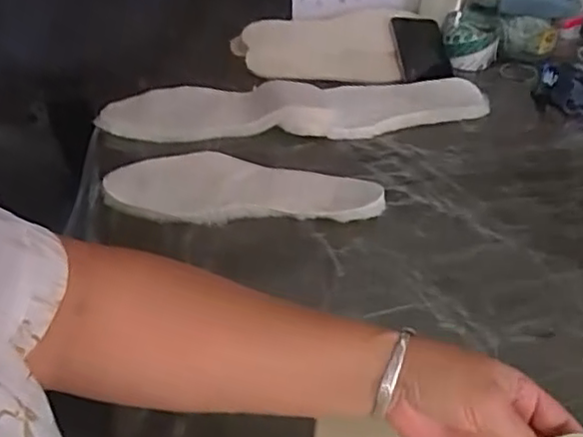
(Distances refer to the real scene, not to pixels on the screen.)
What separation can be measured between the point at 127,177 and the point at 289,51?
0.335 metres

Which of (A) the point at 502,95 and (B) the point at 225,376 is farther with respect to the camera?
(A) the point at 502,95

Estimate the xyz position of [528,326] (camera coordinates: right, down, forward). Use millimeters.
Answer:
(218, 100, 590)

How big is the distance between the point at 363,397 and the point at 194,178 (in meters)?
0.372

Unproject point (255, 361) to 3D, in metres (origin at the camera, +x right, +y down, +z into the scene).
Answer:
(-0.021, 0.085, 0.390)

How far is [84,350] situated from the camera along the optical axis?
0.389m

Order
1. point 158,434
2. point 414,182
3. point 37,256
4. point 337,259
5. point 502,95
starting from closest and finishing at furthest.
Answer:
point 37,256
point 158,434
point 337,259
point 414,182
point 502,95

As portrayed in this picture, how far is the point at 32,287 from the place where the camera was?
1.161 ft

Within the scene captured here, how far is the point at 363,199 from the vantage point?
26.90 inches

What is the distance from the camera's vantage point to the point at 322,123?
0.784 metres

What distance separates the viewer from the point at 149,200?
0.668 metres

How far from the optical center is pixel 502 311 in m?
0.606

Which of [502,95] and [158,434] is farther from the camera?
[502,95]

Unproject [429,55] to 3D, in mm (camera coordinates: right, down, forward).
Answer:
(227, -268, 1064)

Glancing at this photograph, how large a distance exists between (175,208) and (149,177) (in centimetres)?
5.0

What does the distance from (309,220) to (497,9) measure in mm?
508

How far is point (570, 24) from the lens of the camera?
0.980 meters

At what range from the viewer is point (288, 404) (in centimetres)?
40.2

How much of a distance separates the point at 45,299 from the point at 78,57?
497mm

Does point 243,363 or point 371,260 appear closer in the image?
point 243,363

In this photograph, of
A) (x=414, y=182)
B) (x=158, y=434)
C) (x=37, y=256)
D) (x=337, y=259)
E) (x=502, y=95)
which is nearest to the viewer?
(x=37, y=256)

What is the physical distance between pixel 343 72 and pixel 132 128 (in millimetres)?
300

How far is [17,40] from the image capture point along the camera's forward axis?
2.600ft
